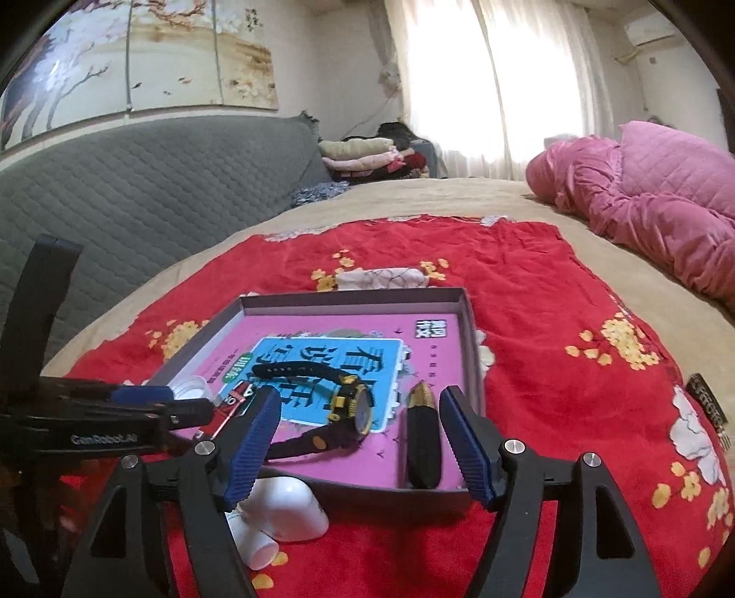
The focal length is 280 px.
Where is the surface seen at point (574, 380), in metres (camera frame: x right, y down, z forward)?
(0.184, 0.056, 0.191)

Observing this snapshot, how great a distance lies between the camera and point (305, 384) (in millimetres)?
246

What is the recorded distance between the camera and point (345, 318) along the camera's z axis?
338 millimetres

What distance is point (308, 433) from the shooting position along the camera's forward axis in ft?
0.543

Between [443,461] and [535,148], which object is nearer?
[443,461]

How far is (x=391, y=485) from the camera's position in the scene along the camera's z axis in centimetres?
15.4

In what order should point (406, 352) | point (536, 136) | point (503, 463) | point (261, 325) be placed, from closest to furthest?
point (503, 463), point (406, 352), point (261, 325), point (536, 136)

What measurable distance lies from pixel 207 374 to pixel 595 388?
1.269 ft

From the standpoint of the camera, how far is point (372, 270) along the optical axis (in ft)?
1.360

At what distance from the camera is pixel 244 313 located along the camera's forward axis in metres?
0.383

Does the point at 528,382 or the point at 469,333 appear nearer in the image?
the point at 528,382

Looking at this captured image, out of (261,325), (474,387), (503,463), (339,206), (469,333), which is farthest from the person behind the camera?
(339,206)

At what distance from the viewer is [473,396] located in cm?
18.6

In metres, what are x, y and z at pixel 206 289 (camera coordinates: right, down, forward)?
(-0.318, -0.053, 0.513)

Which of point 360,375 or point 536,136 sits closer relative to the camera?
point 360,375

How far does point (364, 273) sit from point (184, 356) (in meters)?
0.269

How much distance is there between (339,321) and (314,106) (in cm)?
255.2

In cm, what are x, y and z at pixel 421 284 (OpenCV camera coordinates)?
(8.1, -4.3, 38.9)

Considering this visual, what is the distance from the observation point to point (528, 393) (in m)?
0.196

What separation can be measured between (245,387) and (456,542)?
21.1 cm

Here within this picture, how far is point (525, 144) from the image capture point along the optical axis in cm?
197.8

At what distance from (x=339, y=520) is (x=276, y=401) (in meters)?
0.102

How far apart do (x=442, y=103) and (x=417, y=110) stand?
258mm
